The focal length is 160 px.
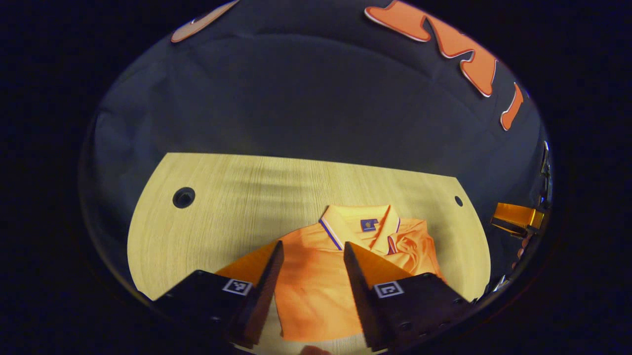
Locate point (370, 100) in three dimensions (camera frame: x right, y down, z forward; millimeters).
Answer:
(111, -181, 263)

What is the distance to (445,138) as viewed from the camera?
334mm

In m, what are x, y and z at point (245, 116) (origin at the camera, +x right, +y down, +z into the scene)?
(-0.143, -0.152, 0.278)

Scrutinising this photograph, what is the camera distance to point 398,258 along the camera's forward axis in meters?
0.247

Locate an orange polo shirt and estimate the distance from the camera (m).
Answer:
(311, 296), 0.186 m

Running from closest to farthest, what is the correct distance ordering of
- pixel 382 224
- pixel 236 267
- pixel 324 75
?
1. pixel 236 267
2. pixel 324 75
3. pixel 382 224

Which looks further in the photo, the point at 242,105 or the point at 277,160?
the point at 277,160

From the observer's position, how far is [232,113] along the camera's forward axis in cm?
26.7

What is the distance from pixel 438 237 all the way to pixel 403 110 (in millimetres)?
378

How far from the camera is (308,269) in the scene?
0.220m

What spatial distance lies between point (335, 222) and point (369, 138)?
228 mm

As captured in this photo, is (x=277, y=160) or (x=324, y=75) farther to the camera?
(x=277, y=160)

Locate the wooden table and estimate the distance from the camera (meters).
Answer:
(222, 197), 0.293 meters

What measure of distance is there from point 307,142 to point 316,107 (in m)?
0.099

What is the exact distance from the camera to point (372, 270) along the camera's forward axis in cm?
8.8

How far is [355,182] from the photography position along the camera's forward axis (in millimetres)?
382

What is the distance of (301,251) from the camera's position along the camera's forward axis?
244 millimetres

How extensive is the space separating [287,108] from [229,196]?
23.6cm

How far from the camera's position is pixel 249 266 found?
0.091 m
